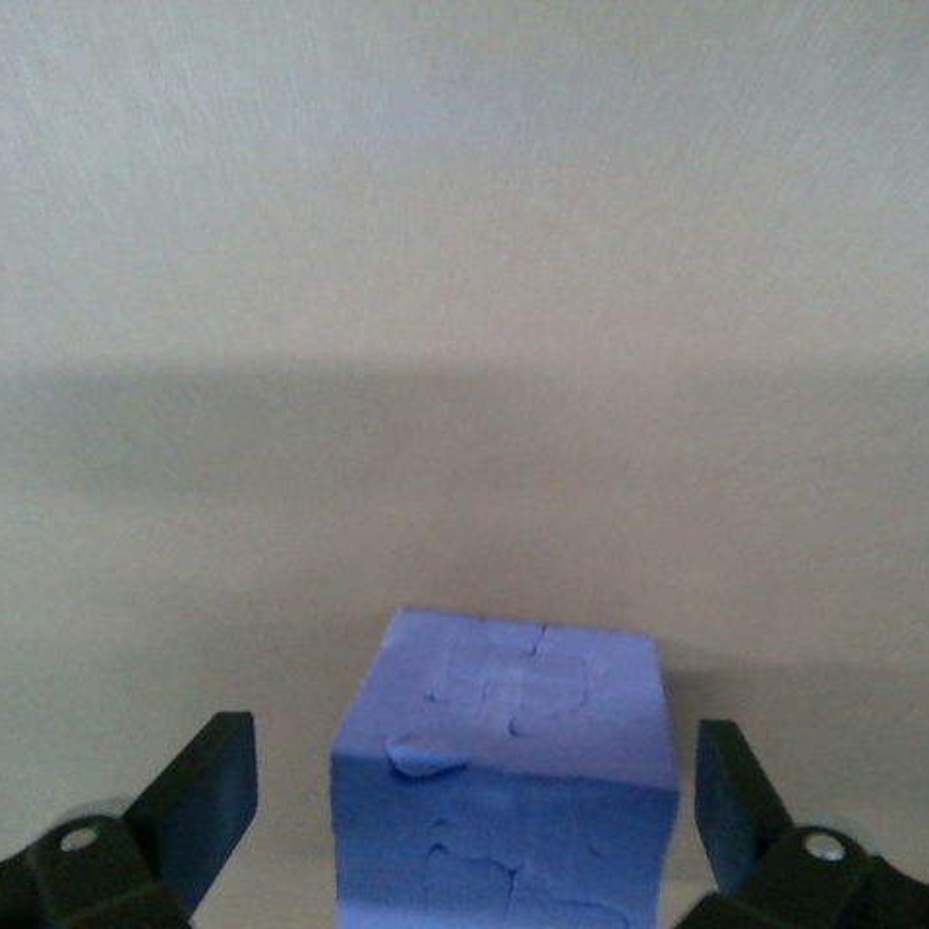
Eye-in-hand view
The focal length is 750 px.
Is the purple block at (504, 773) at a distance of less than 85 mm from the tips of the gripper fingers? Yes
